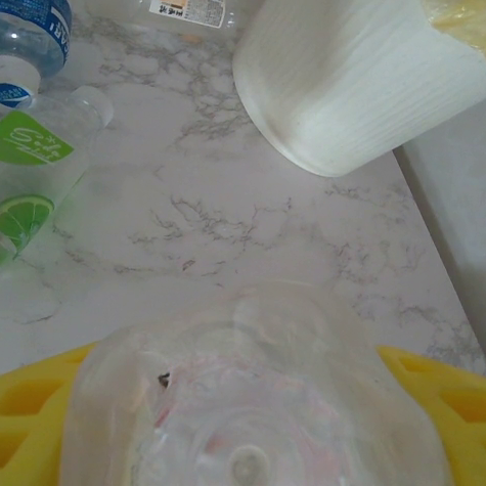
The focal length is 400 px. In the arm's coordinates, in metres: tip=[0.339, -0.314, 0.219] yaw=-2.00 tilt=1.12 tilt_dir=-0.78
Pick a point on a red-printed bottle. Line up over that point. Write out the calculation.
Red-printed bottle: pixel (250, 406)
Spot straight below the gripper: (57, 413)
Gap right in the image ≈ -0.017 m (as if seen from straight overhead; perspective puts the point's pixel right of the landing spot)
Gap up in the image ≈ -0.012 m
Image right, in the arm's axes = (cos(yaw), sin(yaw)) = (cos(-2.00), sin(-2.00)) = (-0.416, -0.909)
Image up, in the arm's axes = (-sin(yaw), cos(yaw)) = (0.909, -0.416)
Move = gap right · image right + gap up · image up = -0.017 · (-0.416, -0.909) + (-0.012) · (0.909, -0.416) = (-0.004, 0.020) m
New position = tip + move = (0.339, -0.314) + (-0.004, 0.020) = (0.335, -0.294) m
Distance to move = √((-0.004)² + 0.020²) = 0.02040 m
Lined up before the move (within 0.02 m)? 0.02040 ≥ 0.02, so no
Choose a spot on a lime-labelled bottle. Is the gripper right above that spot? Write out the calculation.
Lime-labelled bottle: pixel (19, 166)
Spot straight below the gripper: (57, 413)
Gap right in the image ≈ -0.062 m
Gap up in the image ≈ 0.123 m
Image right, in the arm's axes = (cos(yaw), sin(yaw)) = (cos(-2.00), sin(-2.00)) = (-0.416, -0.909)
Image up, in the arm's axes = (-sin(yaw), cos(yaw)) = (0.909, -0.416)
Move = gap right · image right + gap up · image up = -0.062 · (-0.416, -0.909) + 0.123 · (0.909, -0.416) = (0.138, 0.005) m
New position = tip + move = (0.339, -0.314) + (0.138, 0.005) = (0.477, -0.309) m
Distance to move = √(0.138² + 0.005²) = 0.138 m
Lined up (within 0.02 m)? 0.138 ≥ 0.02, so no
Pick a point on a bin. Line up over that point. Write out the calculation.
Bin: pixel (362, 89)
Spot straight below the gripper: (57, 413)
Gap right in the image ≈ 0.169 m
Gap up in the image ≈ 0.273 m
Image right, in the arm's axes = (cos(yaw), sin(yaw)) = (cos(-2.00), sin(-2.00)) = (-0.416, -0.909)
Image up, in the arm's axes = (-sin(yaw), cos(yaw)) = (0.909, -0.416)
Move = gap right · image right + gap up · image up = 0.169 · (-0.416, -0.909) + 0.273 · (0.909, -0.416) = (0.178, -0.267) m
New position = tip + move = (0.339, -0.314) + (0.178, -0.267) = (0.517, -0.581) m
Distance to move = √(0.178² + (-0.267)²) = 0.321 m
Lined up before the move (within 0.02 m)? 0.321 ≥ 0.02, so no
